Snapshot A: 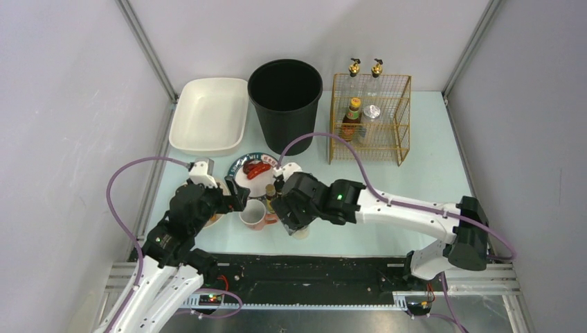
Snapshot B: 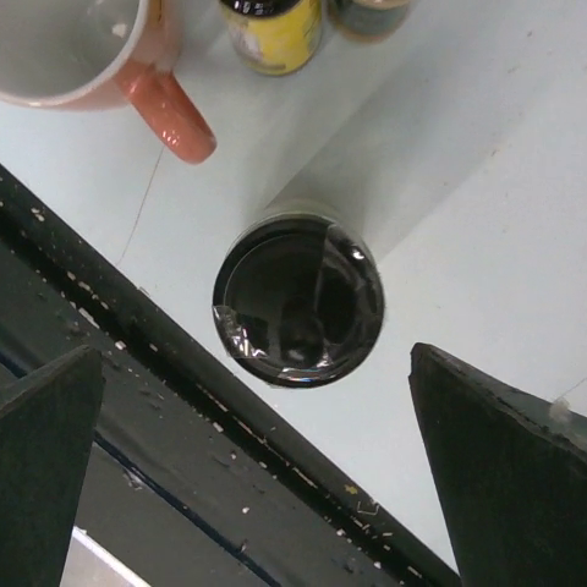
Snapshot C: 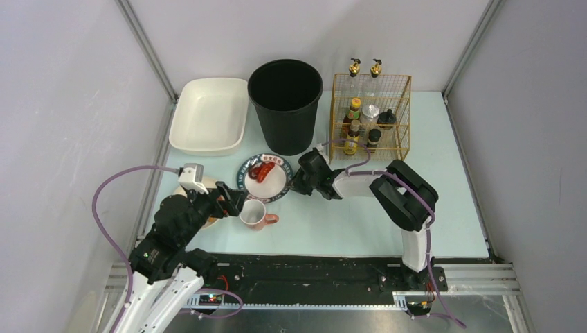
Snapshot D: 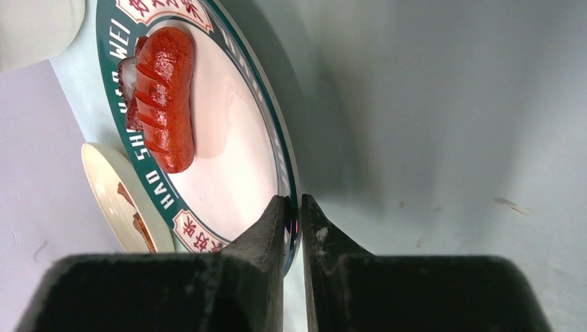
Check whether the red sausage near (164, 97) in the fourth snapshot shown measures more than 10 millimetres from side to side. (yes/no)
Yes
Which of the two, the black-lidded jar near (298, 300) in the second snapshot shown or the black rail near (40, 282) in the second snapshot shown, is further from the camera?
black rail
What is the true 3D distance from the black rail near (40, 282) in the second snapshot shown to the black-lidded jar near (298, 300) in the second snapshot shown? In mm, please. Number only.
190
